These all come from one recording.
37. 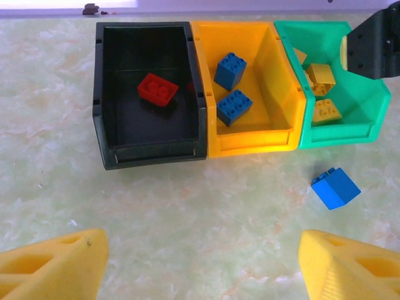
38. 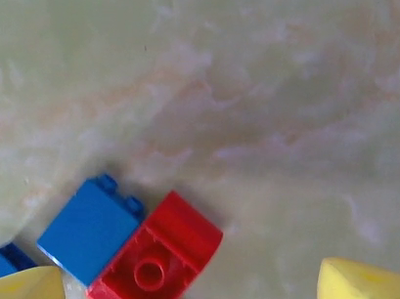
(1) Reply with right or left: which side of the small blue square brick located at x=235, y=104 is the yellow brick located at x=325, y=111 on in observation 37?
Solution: right
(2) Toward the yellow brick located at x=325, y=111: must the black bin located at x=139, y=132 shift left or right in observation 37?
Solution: right
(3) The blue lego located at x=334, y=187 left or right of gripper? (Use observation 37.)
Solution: right
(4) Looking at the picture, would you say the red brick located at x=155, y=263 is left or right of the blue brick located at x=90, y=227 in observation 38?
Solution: right
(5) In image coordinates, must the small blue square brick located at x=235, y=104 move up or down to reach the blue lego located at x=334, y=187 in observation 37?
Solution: down
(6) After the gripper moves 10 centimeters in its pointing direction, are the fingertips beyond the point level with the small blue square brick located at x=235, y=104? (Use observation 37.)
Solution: No.
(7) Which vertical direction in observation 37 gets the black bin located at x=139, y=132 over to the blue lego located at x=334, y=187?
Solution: down
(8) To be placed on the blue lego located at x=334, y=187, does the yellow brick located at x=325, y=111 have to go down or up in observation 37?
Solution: down
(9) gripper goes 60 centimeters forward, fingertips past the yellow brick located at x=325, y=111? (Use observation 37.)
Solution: Yes.
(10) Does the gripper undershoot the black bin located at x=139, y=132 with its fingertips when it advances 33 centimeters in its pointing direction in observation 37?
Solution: No.
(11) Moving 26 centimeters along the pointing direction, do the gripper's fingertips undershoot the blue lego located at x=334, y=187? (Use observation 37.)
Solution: No.
